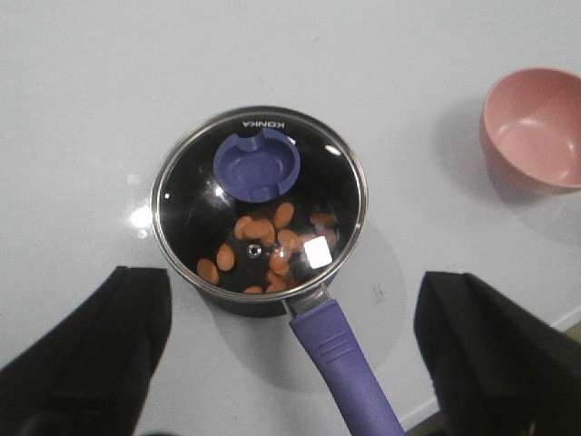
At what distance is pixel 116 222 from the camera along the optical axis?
437 mm

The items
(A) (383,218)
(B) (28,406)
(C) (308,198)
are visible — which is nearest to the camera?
(B) (28,406)

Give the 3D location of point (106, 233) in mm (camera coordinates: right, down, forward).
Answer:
(-178, 35, 432)

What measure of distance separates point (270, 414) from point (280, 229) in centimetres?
15.8

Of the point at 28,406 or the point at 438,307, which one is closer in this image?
the point at 28,406

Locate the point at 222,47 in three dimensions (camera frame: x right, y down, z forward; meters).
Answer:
(-0.082, -0.181, 0.539)

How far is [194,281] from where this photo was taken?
12.63 inches

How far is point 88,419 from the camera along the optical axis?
2.74 inches

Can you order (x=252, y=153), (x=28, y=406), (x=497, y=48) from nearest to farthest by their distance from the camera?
(x=28, y=406), (x=252, y=153), (x=497, y=48)

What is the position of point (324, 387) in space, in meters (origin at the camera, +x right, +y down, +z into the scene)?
(0.028, 0.158, 0.373)

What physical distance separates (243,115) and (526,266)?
29.4cm

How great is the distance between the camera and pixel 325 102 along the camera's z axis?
1.654ft

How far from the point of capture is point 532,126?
47.4cm

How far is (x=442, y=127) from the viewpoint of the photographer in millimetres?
488

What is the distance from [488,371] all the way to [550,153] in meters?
0.45

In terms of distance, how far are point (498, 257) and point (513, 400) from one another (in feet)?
1.26

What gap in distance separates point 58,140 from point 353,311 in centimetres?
35.4

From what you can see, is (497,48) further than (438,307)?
Yes

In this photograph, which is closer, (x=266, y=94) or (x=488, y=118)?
(x=488, y=118)

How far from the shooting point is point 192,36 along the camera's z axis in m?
0.55

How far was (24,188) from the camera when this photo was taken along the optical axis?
453mm

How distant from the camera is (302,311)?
325 millimetres

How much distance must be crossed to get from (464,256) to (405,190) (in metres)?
0.09
